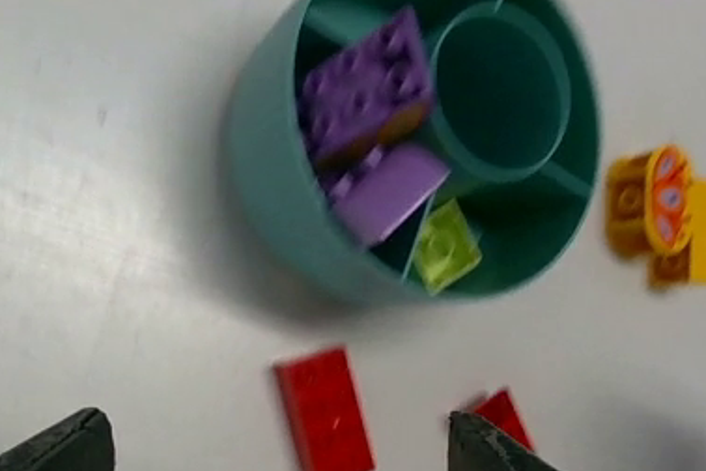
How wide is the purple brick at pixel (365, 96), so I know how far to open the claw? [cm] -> 5.0 centimetres
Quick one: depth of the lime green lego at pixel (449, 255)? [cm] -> 33.4 centimetres
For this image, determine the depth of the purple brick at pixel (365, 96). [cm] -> 25.2 centimetres
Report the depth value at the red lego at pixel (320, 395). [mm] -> 345 millimetres
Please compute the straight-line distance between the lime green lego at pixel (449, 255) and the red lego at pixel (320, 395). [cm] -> 8.8 centimetres
